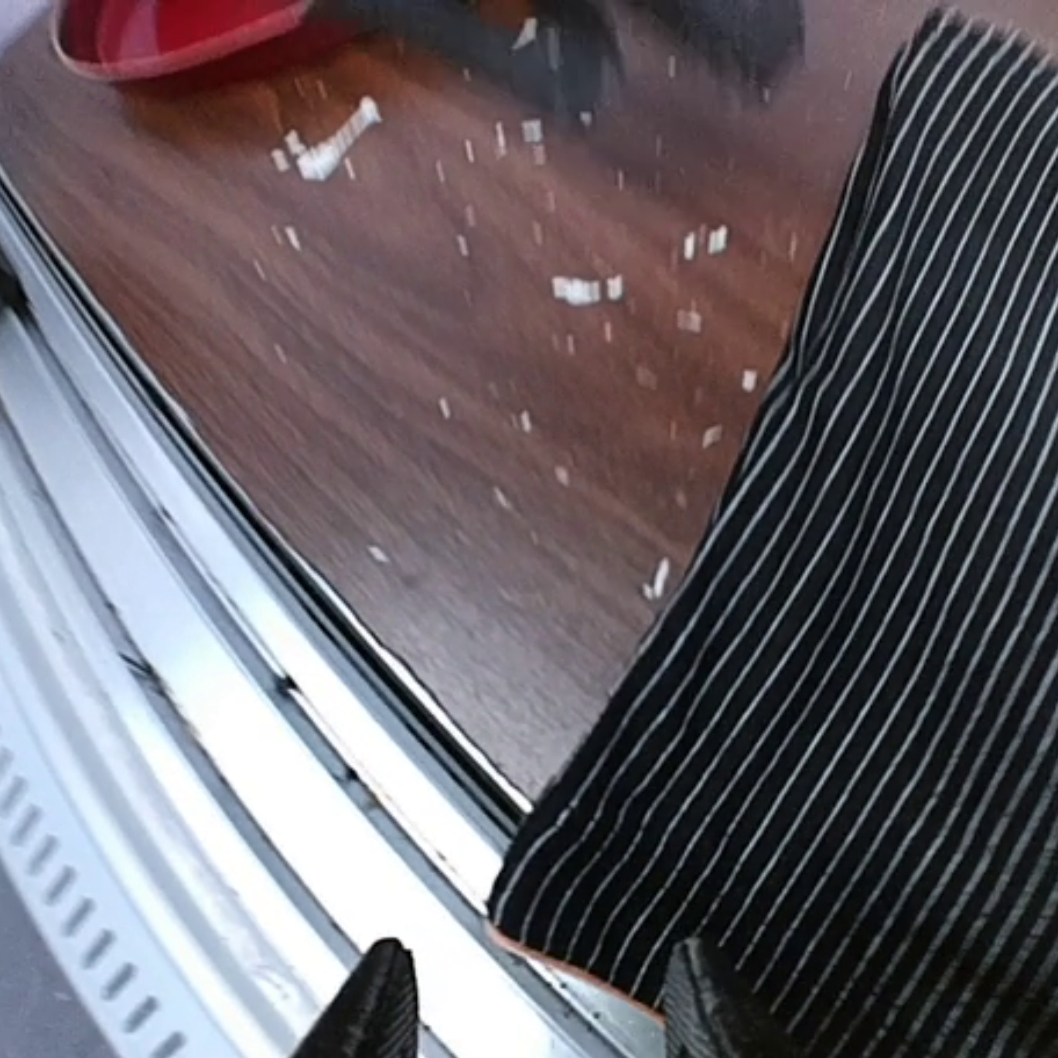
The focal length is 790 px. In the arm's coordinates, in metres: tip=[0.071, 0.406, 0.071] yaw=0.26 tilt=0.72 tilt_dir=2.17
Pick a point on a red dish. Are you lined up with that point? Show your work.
Red dish: pixel (112, 40)
Where the gripper would land if it went straight down: (615, 904)
Error right in the image ~ -0.220 m
Error up in the image ~ 0.347 m
Image right, in the arm's axes = (cos(yaw), sin(yaw)) = (cos(0.26), sin(0.26)) = (0.966, 0.257)
Image up, in the arm's axes = (-sin(yaw), cos(yaw)) = (-0.257, 0.966)
Move = error right * image right + error up * image up = -0.220 * (0.966, 0.257) + 0.347 * (-0.257, 0.966) = (-0.302, 0.279) m
Goal = tip + move = (0.071, 0.406) + (-0.302, 0.279) = (-0.231, 0.685) m
Length of the move = sqrt((-0.302)**2 + 0.279**2) = 0.411 m
Lined up (within 0.02 m)? 0.411 >= 0.02, so no
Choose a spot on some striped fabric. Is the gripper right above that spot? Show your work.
Striped fabric: pixel (922, 755)
Where the gripper would land if it went straight down: (615, 904)
Error right in the image ~ 0.061 m
Error up in the image ~ 0.025 m
Image right, in the arm's axes = (cos(yaw), sin(yaw)) = (cos(0.26), sin(0.26)) = (0.966, 0.257)
Image up, in the arm's axes = (-sin(yaw), cos(yaw)) = (-0.257, 0.966)
Move = error right * image right + error up * image up = 0.061 * (0.966, 0.257) + 0.025 * (-0.257, 0.966) = (0.053, 0.040) m
Goal = tip + move = (0.071, 0.406) + (0.053, 0.040) = (0.124, 0.446) m
Length of the move = sqrt(0.053**2 + 0.040**2) = 0.066 m
Lined up (within 0.02 m)? 0.066 >= 0.02, so no
